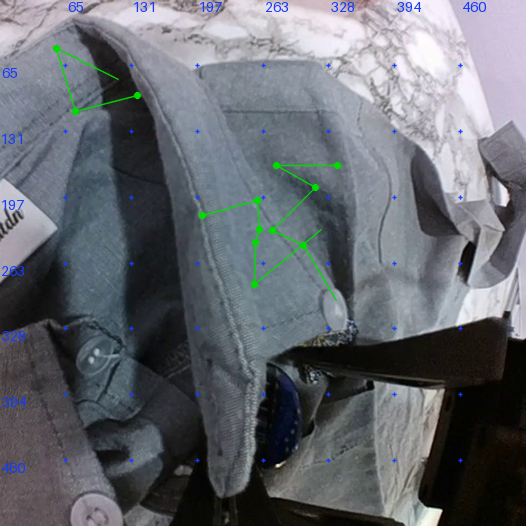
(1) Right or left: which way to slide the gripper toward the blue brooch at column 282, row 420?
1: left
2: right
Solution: 2: right
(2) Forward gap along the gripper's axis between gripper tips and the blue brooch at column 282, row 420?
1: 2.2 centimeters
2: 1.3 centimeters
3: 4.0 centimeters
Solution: 3: 4.0 centimeters
